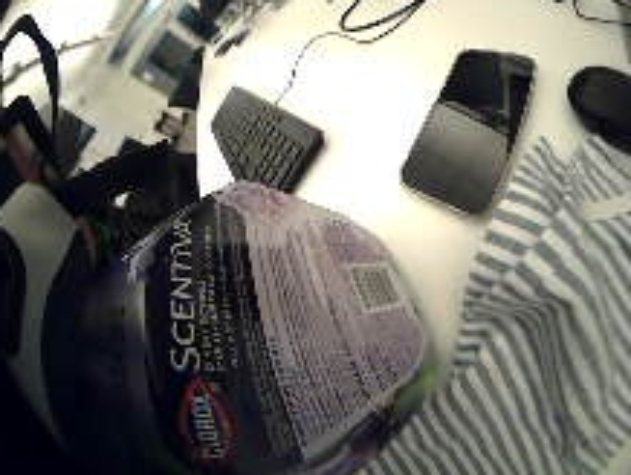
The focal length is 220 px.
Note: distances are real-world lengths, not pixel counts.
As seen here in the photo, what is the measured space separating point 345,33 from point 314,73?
0.268 feet

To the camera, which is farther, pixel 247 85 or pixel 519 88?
pixel 247 85

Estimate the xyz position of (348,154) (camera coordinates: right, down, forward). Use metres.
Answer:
(0.030, -0.077, 0.193)

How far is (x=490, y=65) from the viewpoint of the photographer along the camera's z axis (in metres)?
0.102

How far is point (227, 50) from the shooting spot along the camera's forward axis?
1.892ft

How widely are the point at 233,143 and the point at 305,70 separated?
0.510 ft

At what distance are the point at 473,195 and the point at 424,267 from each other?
59mm

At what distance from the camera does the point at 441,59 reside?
0.137 m

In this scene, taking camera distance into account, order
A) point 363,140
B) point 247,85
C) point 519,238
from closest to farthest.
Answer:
point 519,238
point 363,140
point 247,85

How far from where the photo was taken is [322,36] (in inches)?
10.05

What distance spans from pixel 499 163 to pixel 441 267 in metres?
0.080

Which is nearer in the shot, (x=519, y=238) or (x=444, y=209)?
(x=519, y=238)

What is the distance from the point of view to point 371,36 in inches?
7.60

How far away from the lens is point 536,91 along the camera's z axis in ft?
0.276

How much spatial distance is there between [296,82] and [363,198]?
0.223 m

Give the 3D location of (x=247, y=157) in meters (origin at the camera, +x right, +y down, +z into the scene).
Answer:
(-0.094, -0.102, 0.277)

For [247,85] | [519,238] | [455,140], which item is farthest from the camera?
[247,85]

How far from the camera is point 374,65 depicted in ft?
0.610

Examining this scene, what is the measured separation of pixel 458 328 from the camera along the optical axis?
117 mm

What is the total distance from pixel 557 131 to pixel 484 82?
2.71 inches

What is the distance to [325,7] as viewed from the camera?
10.74 inches

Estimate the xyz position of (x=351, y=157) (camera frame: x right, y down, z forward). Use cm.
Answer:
(3.2, -7.3, 19.1)

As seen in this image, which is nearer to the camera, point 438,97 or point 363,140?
point 438,97
